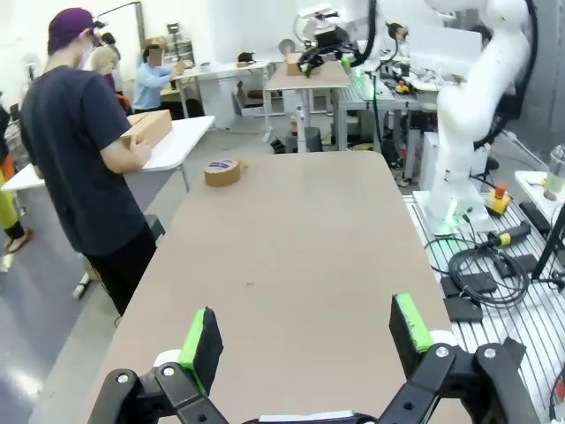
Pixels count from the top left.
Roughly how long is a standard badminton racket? About 67 cm
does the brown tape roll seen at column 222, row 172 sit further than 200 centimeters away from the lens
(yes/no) No.
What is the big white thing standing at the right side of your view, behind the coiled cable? It is a white robot arm.
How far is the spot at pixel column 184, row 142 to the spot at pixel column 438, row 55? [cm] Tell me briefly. Roughly 189.9 centimeters.
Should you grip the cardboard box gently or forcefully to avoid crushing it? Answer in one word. Gently
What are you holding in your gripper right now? Nothing, it's empty.
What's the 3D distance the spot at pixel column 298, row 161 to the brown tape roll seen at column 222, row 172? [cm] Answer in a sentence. They're about 25.3 centimeters apart.
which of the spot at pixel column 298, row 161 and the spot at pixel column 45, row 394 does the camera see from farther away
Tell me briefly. Probably the spot at pixel column 45, row 394.
